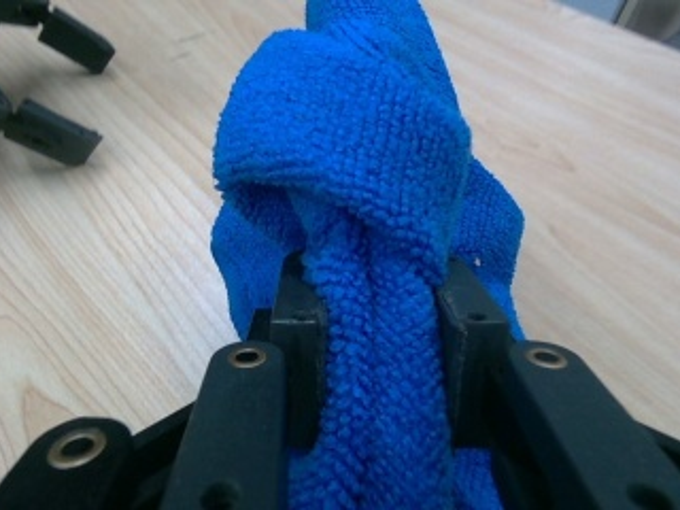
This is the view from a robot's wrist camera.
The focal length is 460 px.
Distance of the cloth at [358, 181] relative to the spot at pixel [404, 211]? Tell me briefly. About 1.0 cm apart.
I'm trying to tell which is farther from the camera, the spot at pixel [404, 211] or the spot at pixel [64, 364]. Tell me briefly. The spot at pixel [64, 364] is deeper.
Depth comparison between the spot at pixel [54, 100] and the cloth at [358, 181]: which is farther? Tell me briefly. The spot at pixel [54, 100] is deeper.
depth from camera for the spot at pixel [591, 387]
Tell me briefly. The camera is 6.5 cm from the spot at pixel [591, 387].
please estimate depth for the spot at pixel [411, 262]
Tell me briefly. Close to 8.8 cm.
Does the camera see the spot at pixel [181, 62] at a greater distance than the spot at pixel [321, 481]? Return a boolean. true
Could you work out the distance between the spot at pixel [54, 100] and the spot at pixel [321, 481]? Tell me briefly. About 31.2 cm apart.
